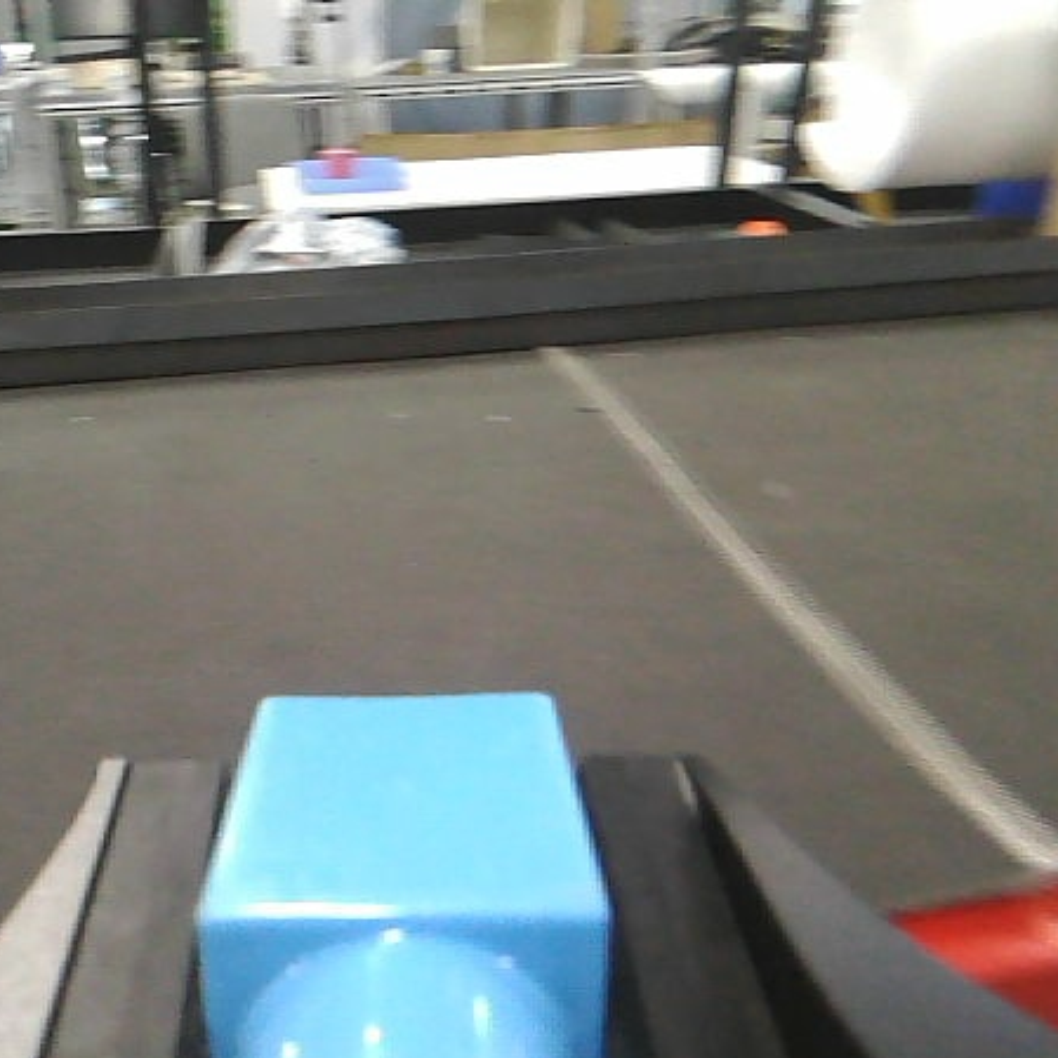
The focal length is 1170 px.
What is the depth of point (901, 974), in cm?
8.2
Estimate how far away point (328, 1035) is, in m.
0.07
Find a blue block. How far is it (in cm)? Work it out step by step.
Location: (406, 929)
Edges: (201, 913), (609, 913)
Span in pixels = 609 - 201 = 408 px
Physical span ≈ 2.9 cm
Depth = focal length * physical span / span in pixels = 1170 * 2.9 / 408 = 8.3 cm
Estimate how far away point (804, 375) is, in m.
1.15
